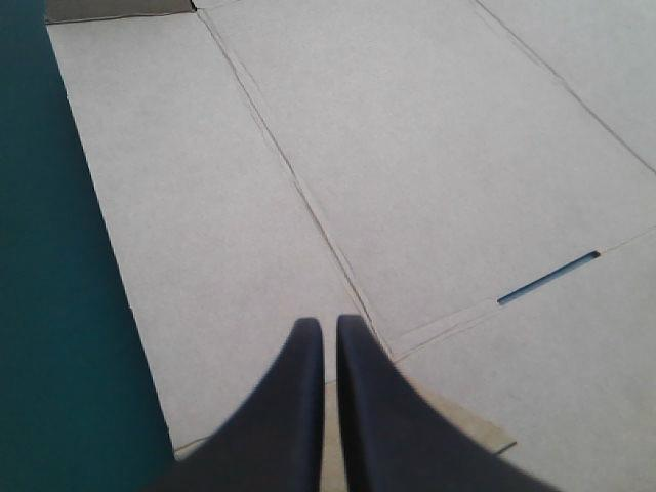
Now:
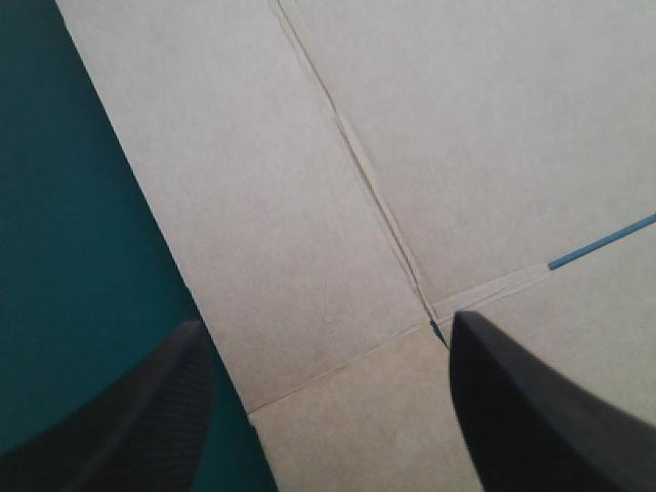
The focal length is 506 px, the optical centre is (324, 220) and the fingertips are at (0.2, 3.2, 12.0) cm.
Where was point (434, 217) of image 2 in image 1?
[385, 259]
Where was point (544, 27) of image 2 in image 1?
[466, 116]
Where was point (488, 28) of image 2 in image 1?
[420, 118]
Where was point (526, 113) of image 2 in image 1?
[459, 176]
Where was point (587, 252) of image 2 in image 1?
[533, 288]
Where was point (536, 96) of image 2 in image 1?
[466, 164]
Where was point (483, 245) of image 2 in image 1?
[433, 284]
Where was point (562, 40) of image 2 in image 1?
[481, 125]
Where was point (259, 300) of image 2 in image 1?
[206, 327]
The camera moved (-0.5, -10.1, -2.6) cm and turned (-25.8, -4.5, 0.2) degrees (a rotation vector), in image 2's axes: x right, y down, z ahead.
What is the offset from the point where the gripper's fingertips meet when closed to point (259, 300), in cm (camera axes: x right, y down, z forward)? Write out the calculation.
In image 1: (206, 327)
Lens distortion: small
Without the rotation = (206, 327) rotated by (25.8, 4.5, -0.2) degrees = (247, 96)
Shift in y = 96 - 300 = -204 px
Pixels from centre = 96 - 220 = -124 px
Depth = (focal length × move down - pixels from centre × move ahead) / shift = (506 × (-10.1) - (-124) × (-2.6)) / (-204) = (-5110.6 - 322.4) / (-204) = -5433 / (-204) = 26.6 cm
Right of the camera = (x - centre x) × depth / focal length = (259 - 324) × 26.6 / 506 = -3.4 cm
Down from the camera = (y - centre y) × depth / focal length = (300 - 220) × 26.6 / 506 = 4.2 cm
From the fingertips = (right, down, depth) - fingertips = (-3.4, 4.2, 26.6) - (0.2, 3.2, 12.0) = (-3.6, 1.0, 14.6) cm
Between the fingers? no
